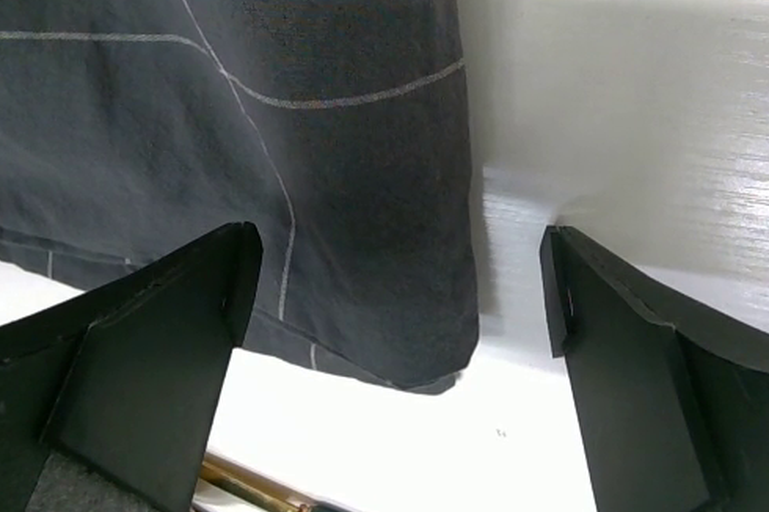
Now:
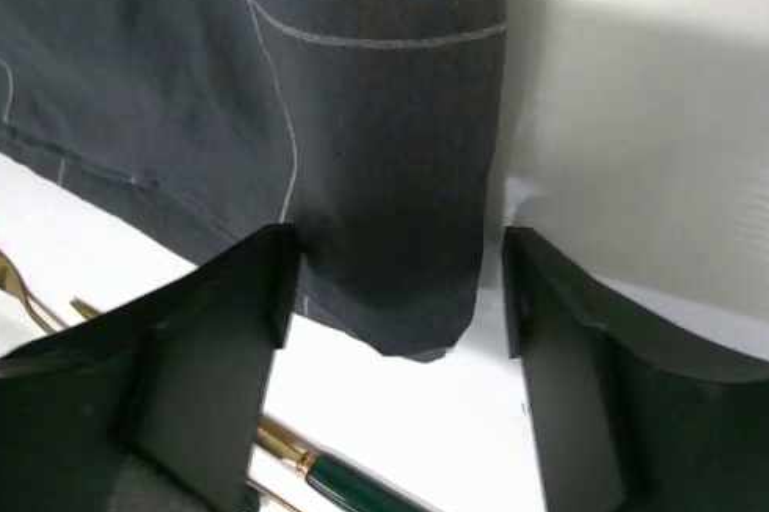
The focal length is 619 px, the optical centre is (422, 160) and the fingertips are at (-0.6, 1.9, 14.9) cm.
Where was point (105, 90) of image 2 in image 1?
[91, 179]
